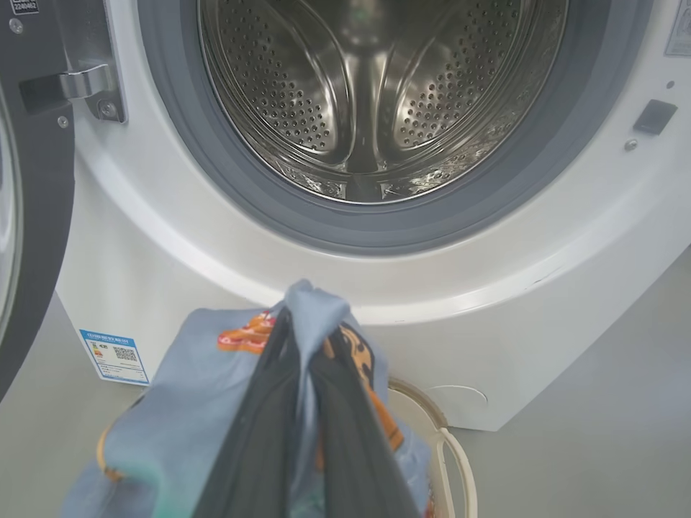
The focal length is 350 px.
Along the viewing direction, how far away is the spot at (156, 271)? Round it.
31 cm
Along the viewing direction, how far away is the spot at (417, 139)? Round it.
54 cm
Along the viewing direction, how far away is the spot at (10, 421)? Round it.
39 cm
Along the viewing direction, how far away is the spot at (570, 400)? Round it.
62 cm
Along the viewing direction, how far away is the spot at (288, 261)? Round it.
33 cm
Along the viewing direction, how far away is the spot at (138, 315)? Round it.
35 cm
